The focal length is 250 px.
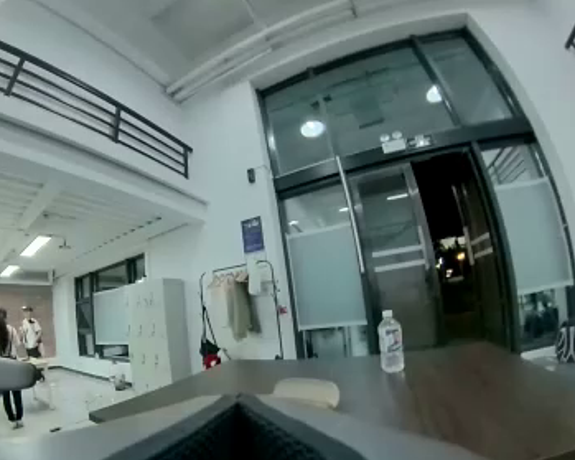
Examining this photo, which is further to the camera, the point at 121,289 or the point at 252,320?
the point at 121,289

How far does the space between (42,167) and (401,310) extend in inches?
152.41

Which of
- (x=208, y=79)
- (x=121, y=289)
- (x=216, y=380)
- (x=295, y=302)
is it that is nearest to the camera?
(x=216, y=380)

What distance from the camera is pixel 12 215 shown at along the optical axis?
2.254 meters

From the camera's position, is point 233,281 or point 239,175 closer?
point 233,281

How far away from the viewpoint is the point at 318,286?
3099 millimetres

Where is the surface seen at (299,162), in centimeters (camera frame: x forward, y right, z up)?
(361.7, 17.4, 96.4)

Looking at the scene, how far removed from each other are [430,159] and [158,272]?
13.810 feet

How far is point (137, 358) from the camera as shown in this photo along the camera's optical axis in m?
2.952

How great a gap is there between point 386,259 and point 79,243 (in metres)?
5.412

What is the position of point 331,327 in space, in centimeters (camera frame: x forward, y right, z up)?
(294.7, 58.1, -118.2)

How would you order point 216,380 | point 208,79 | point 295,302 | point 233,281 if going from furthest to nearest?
point 208,79 → point 295,302 → point 233,281 → point 216,380

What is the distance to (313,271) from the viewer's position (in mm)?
3167

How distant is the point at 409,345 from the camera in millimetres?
2559

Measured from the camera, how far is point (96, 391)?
3.063 metres

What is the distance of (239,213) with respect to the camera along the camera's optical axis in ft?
10.990

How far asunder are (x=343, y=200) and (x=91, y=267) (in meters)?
5.708

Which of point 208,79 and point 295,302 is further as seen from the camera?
point 208,79

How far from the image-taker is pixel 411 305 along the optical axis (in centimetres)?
265.9

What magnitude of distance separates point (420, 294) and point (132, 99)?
4.593 meters

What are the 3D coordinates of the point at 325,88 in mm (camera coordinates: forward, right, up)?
(3745, 623, 2173)

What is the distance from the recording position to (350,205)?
309.7cm

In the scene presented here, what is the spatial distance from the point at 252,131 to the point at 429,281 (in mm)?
3015
